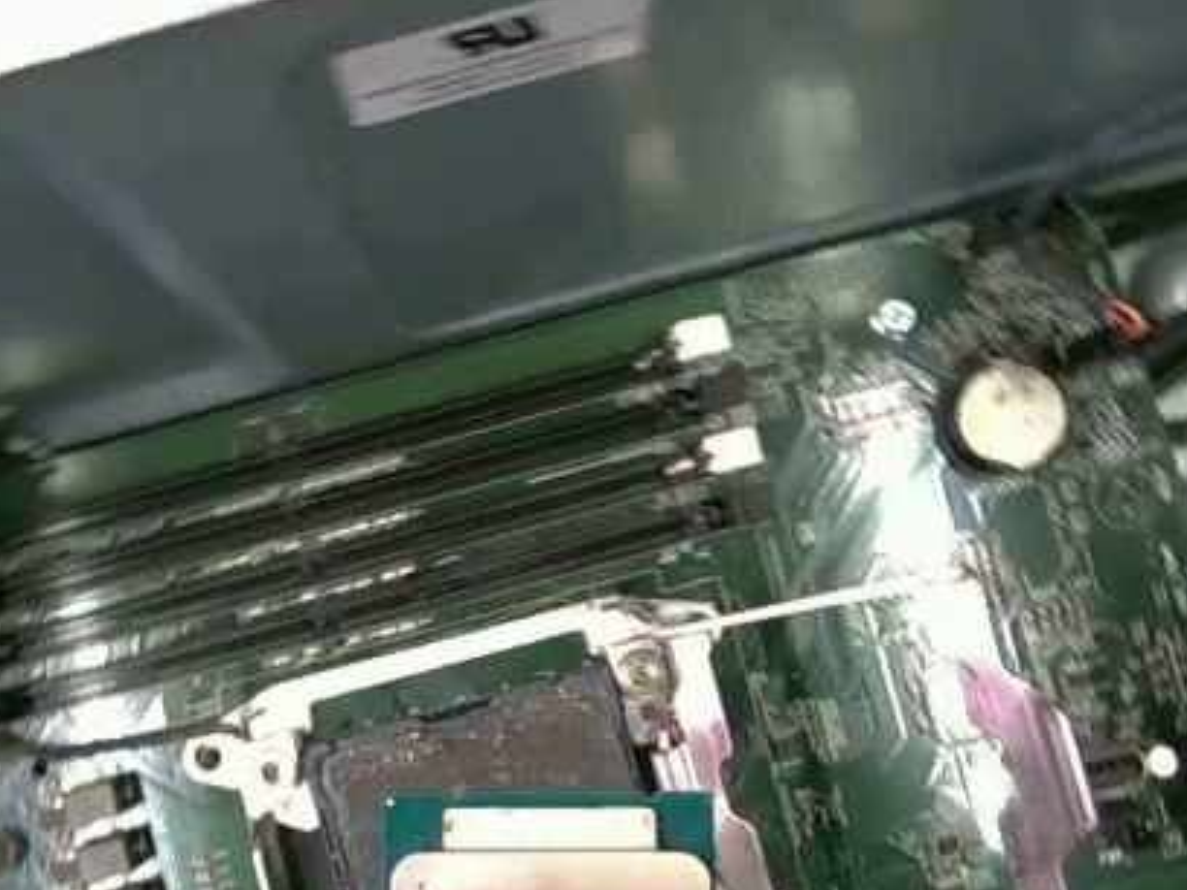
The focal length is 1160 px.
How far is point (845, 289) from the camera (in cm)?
22.0
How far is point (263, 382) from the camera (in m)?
0.214
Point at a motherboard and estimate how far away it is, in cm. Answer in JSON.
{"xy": [13, 766], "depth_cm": 21.7}
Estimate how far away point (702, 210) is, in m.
0.185
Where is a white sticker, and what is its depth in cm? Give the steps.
Pixel: (525, 42)
Edges: (341, 92), (648, 11)
Apparent size = √((648 - 341)² + (92 - 11)²) = 318 px
Real size ≈ 3.1 cm
Depth = focal length × real size / apparent size = 1160 × 3.1 / 318 = 11.3 cm
